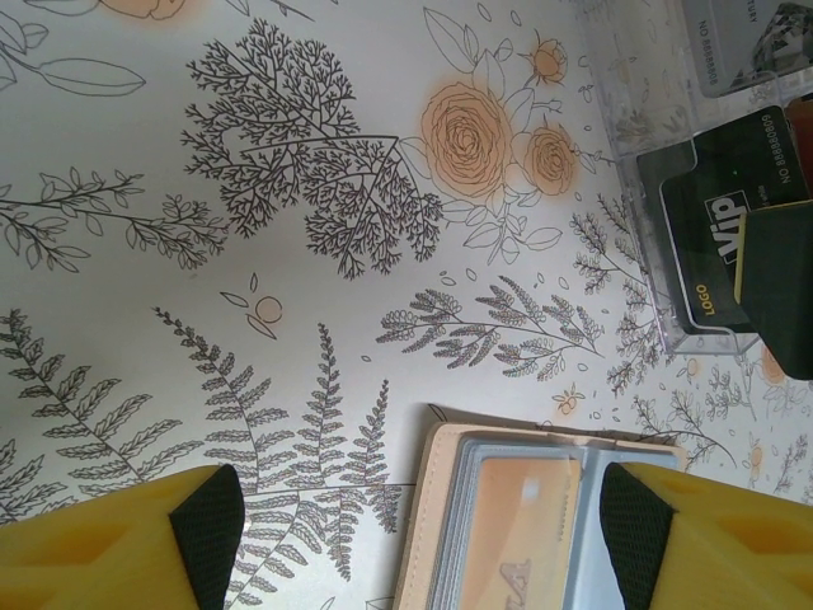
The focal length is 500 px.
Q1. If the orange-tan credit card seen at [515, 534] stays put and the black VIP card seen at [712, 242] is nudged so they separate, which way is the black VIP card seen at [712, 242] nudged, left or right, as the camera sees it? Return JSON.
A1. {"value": "right"}

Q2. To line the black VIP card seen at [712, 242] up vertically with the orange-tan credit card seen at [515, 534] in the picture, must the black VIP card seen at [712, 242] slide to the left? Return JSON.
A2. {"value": "yes"}

